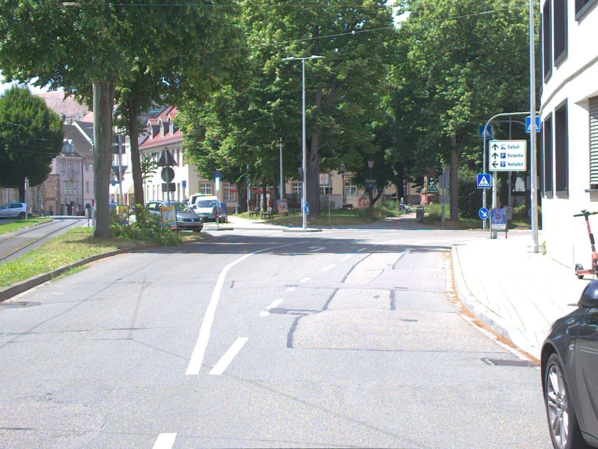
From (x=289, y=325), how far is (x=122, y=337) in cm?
234

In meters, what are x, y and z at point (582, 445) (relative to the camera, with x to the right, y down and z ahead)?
(1.62, 1.25, 7.33)

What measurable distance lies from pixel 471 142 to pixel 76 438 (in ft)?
233

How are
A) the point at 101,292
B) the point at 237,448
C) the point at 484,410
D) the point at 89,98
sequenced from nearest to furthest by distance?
1. the point at 237,448
2. the point at 484,410
3. the point at 101,292
4. the point at 89,98

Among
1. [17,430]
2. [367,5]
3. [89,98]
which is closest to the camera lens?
[17,430]

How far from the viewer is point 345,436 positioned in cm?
845

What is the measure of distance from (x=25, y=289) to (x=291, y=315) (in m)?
6.35

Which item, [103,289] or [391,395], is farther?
[103,289]

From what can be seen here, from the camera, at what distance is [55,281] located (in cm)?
2561

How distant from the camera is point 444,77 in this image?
2963 inches

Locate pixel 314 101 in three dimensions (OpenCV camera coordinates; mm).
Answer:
(909, -7082, 74054)

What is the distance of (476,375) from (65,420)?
168 inches

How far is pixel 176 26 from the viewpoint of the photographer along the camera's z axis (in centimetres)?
4042

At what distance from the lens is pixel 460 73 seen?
75.1m

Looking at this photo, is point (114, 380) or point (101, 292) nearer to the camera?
point (114, 380)

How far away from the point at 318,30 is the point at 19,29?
123 feet

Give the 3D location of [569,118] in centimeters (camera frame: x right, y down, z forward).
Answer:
(632, -246, 2993)

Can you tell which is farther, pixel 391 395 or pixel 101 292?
pixel 101 292

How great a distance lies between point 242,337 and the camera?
14.8m

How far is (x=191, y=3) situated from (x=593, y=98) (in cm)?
1915

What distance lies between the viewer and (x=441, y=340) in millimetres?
14648

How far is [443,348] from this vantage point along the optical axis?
1385cm

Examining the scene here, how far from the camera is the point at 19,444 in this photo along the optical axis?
8249 millimetres
